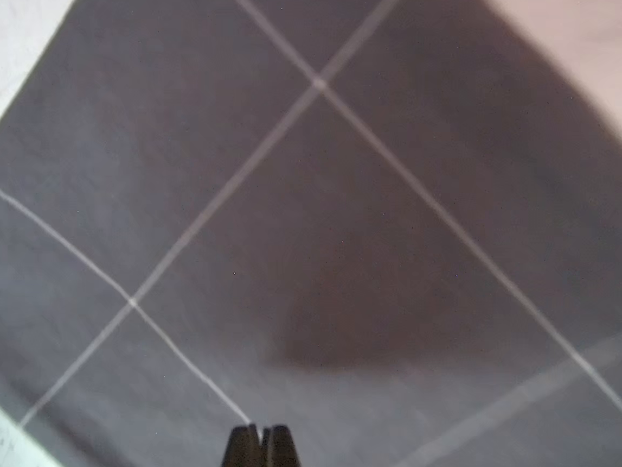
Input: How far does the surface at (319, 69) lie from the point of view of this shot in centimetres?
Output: 11.0 centimeters
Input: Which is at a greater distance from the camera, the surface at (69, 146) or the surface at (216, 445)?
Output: the surface at (216, 445)
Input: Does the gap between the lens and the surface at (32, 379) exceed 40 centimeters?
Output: no
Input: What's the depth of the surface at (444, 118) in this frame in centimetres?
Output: 11.1 centimeters
